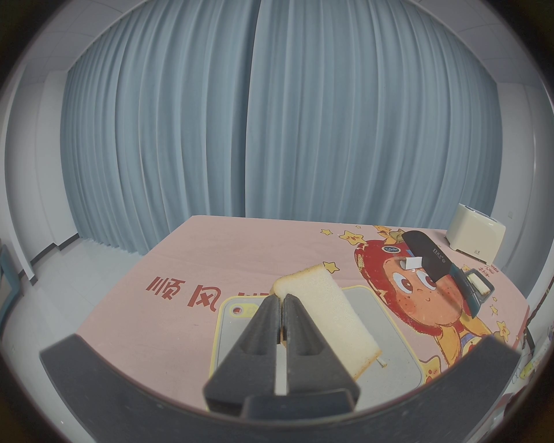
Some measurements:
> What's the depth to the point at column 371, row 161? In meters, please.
0.843
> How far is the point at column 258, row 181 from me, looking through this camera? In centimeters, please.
92.9
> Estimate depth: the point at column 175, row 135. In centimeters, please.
82.9
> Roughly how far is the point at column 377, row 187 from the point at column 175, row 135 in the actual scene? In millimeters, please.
1453
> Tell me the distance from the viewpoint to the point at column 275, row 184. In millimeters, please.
942
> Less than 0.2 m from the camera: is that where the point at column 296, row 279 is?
yep
